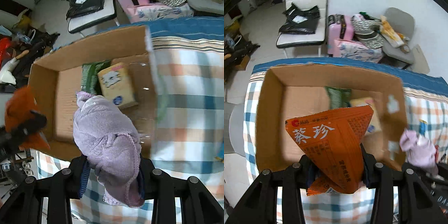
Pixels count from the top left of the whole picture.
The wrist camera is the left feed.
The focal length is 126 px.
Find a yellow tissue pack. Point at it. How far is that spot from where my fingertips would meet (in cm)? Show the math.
Where the fingertips would meet: at (112, 150), depth ≈ 12.9 cm
Yellow tissue pack: at (116, 85), depth ≈ 25.3 cm
Forward = object depth - fingertip depth = 25.3 - 12.9 = 12.4 cm
Right of the fingertips ≈ 0.9 cm
Down from the fingertips ≈ -9.8 cm
Straight-line distance = √(forward² + right² + down²) = √(12.4² + 0.9² + (-9.8)²) = 15.8 cm
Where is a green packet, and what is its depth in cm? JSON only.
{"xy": [90, 75], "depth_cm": 28.6}
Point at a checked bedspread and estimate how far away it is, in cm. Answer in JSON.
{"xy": [204, 83], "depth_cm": 22.0}
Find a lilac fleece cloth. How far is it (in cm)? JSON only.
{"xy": [106, 138], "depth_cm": 8.6}
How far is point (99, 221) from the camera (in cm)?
30.4
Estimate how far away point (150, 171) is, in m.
0.079
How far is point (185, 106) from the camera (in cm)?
24.1
